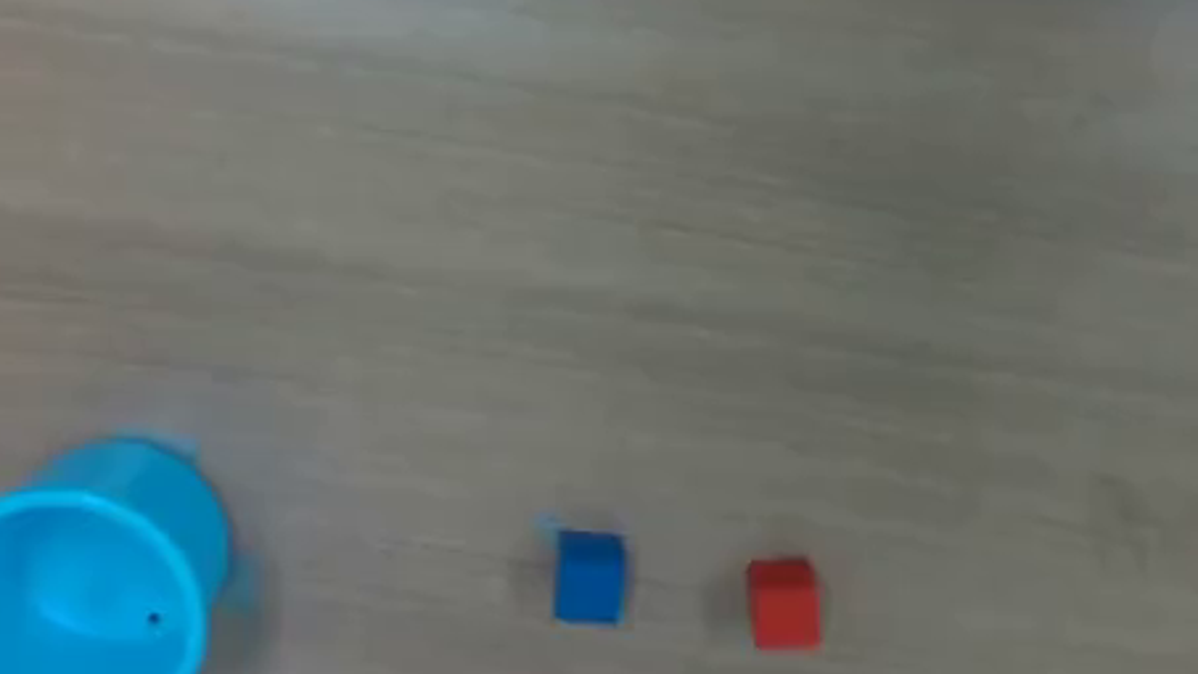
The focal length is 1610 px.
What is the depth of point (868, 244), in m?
0.62
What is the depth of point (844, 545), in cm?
64.3
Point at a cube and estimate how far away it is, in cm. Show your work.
Pixel: (591, 556)
Edges: (587, 621), (594, 534)
Size in the image = sqrt((594 - 587)^2 + (621 - 534)^2) = 87 px
Actual size: about 3.3 cm
Distance from the camera = focal length * actual size / size in the image = 1610 * 3.3 / 87 = 61.1 cm
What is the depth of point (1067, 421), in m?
0.63
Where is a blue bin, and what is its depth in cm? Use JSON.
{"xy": [67, 596], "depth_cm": 63.9}
